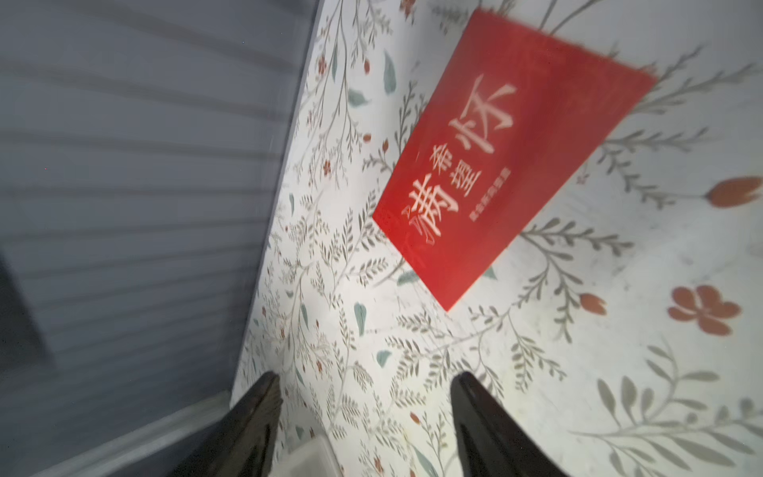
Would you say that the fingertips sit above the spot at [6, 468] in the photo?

Yes.

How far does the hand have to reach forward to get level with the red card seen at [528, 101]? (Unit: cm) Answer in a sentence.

Projected onto the approach axis, the distance from the fingertips to the red card seen at [528, 101] comes to 7.9 centimeters.

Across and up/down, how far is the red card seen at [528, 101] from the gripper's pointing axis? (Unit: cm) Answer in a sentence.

It's 7.5 centimeters right and 8.4 centimeters up in the gripper's frame.

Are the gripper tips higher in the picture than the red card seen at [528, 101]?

No.

